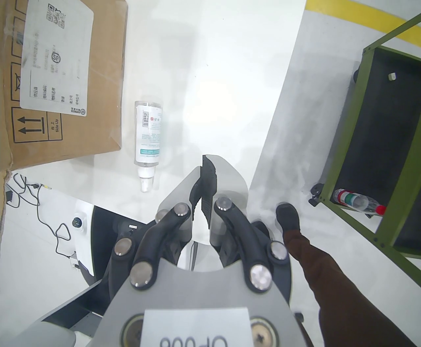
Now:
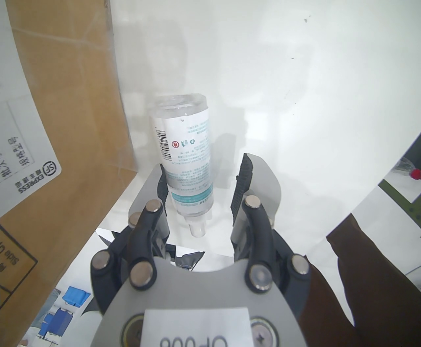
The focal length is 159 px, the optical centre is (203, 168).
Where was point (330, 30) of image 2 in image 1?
[205, 78]
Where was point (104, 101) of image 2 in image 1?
[112, 102]
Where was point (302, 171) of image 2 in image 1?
[209, 147]
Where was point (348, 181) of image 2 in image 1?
[239, 156]
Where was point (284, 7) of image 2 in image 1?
[186, 71]
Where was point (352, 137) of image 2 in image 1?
[230, 126]
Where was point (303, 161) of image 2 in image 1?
[208, 141]
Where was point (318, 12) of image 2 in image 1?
[199, 72]
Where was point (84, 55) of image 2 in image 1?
[109, 83]
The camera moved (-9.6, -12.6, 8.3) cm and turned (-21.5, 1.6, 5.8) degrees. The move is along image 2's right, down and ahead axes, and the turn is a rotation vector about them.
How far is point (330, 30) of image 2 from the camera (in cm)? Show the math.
Match in image 1: (205, 78)
Lens distortion: too large to triangulate
Depth ≈ 8.3 cm
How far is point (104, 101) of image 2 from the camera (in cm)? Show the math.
Match in image 1: (112, 102)
Lens distortion: small
Without the rotation = (112, 102) rotated by (21.5, -1.6, -5.8) degrees = (68, 26)
Parallax in y = 26 − 101 = -75 px
Pixels from centre = 26 − 168 = -142 px
Depth = (focal length × move down − pixels from centre × move ahead) / parallax = (159 × (-12.6) − (-142) × 8.3) / (-75) = (-2003.4 − (-1178.6)) / (-75) = -824.8 / (-75) = 11.0 cm
